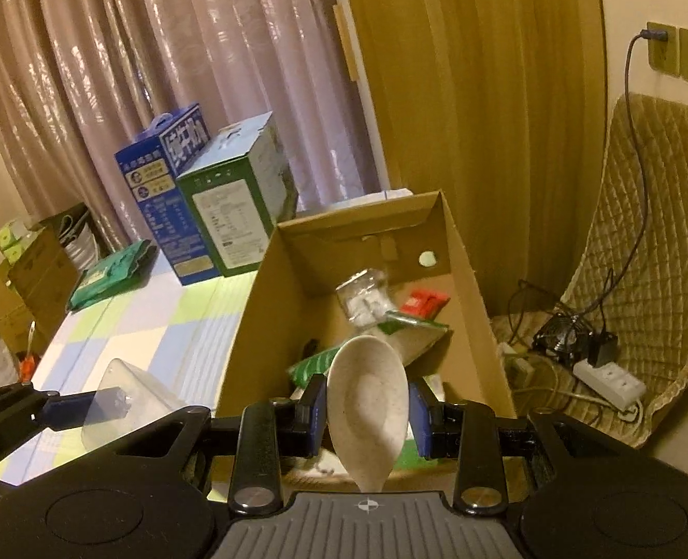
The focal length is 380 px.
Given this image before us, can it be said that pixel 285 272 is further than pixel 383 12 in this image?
No

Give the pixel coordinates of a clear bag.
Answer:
(365, 297)

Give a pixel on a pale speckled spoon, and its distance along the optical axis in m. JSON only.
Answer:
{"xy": [368, 395], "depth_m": 0.144}

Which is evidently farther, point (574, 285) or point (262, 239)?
point (574, 285)

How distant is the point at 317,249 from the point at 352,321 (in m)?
0.103

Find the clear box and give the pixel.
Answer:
(119, 400)

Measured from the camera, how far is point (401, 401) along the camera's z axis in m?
0.142

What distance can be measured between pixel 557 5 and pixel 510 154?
0.337 meters

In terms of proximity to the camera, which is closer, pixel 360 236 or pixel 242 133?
pixel 360 236

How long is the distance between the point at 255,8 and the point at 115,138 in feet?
2.692

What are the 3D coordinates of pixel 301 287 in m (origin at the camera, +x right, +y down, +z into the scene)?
(-0.058, 0.011, 0.532)

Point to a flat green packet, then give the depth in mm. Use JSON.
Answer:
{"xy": [109, 271], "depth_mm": 720}

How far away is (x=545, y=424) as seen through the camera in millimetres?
77

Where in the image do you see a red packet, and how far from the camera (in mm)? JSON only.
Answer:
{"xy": [423, 303], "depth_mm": 469}

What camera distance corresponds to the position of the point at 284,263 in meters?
0.485

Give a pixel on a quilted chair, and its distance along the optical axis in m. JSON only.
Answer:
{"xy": [679, 244], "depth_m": 0.435}

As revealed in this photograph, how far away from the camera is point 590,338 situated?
0.676 meters

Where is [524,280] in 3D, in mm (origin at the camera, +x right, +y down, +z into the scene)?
(447, 0, 893)

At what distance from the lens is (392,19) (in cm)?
56.0

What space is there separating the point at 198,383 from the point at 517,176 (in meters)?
0.714

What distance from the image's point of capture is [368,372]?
145mm

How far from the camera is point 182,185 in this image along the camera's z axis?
21.88 inches

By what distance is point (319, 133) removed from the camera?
1.463 m
